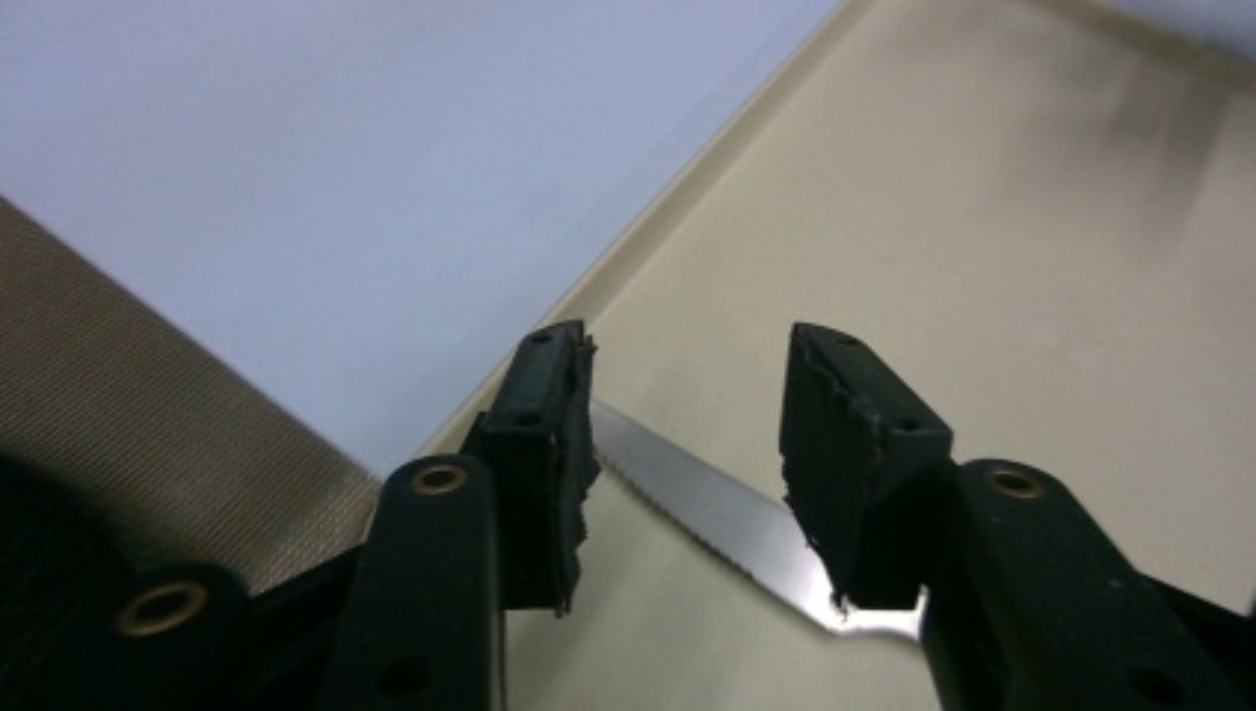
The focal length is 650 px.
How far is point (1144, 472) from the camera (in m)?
0.185
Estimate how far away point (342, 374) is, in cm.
18.0
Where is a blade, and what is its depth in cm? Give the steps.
Location: (730, 516)
Opposite edges: (726, 557), (768, 500)
Size in pixels = √((768 − 726)² + (557 − 500)²) = 71 px
True size ≈ 1.9 cm
Distance = focal length × true size / size in pixels = 650 × 1.9 / 71 = 17.4 cm
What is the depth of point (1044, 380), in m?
0.197
